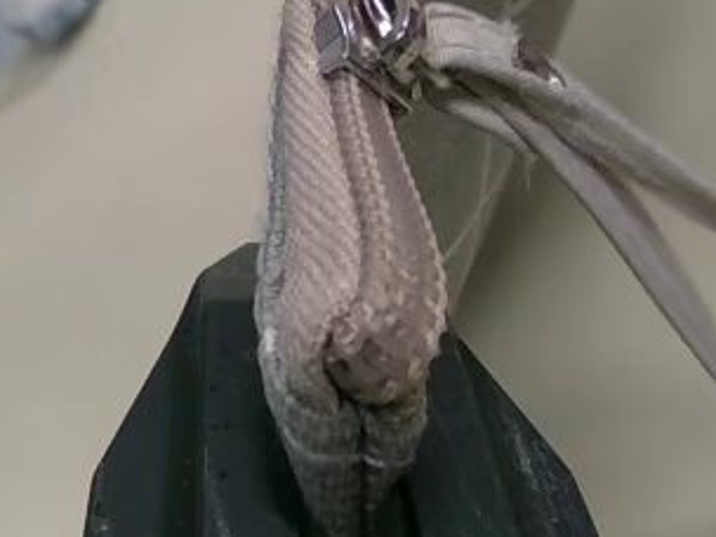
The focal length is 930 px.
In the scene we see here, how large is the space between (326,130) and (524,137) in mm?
25

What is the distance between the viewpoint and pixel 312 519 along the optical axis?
0.210ft

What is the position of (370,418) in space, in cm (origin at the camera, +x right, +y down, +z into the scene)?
(0.1, 1.0, 6.3)

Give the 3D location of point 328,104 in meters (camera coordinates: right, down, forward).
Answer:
(-0.002, -0.013, 0.072)

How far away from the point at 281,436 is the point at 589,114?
0.043 meters

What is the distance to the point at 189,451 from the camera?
6.5cm

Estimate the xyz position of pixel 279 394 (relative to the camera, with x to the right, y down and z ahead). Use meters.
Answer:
(-0.005, 0.008, 0.062)

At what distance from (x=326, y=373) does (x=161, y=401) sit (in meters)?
0.016

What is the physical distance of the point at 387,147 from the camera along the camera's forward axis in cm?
7.0

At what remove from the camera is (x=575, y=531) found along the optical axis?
2.62 inches

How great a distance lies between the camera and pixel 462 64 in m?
0.080

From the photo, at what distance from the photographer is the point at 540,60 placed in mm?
83

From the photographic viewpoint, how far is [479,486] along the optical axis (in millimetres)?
66

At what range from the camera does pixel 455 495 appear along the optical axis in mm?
65

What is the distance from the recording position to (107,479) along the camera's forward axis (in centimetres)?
6.3
